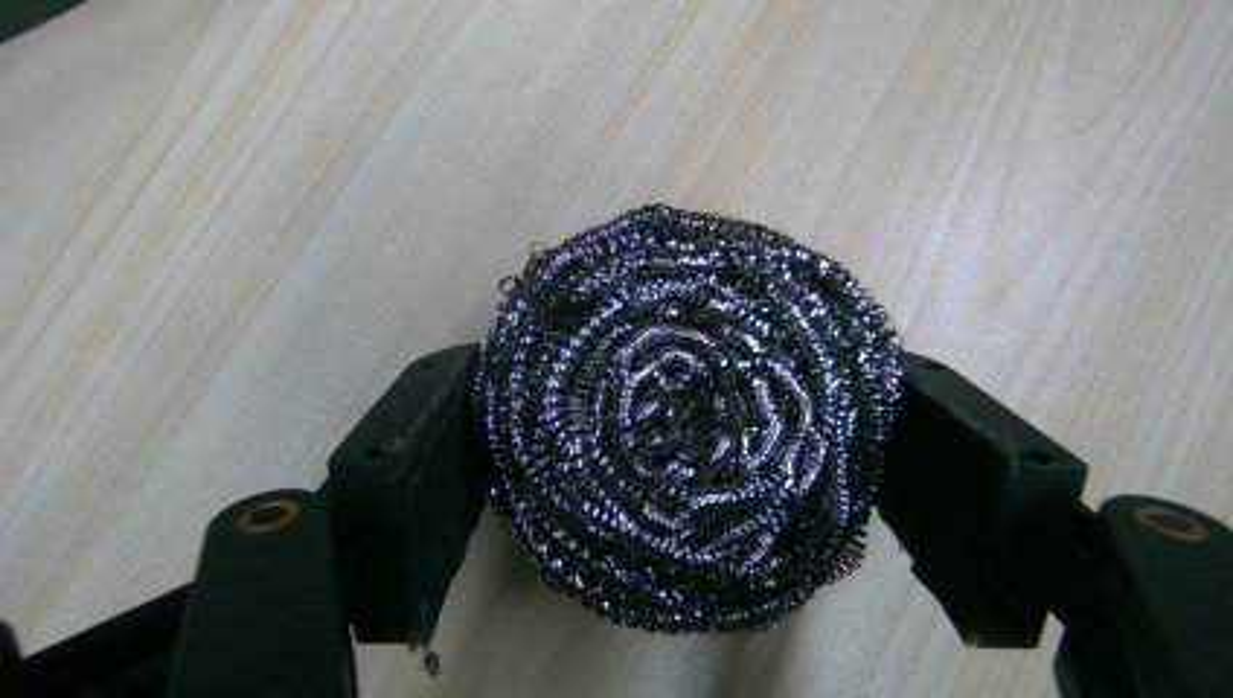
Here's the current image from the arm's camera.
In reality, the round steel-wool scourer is 5.3 centimeters wide.
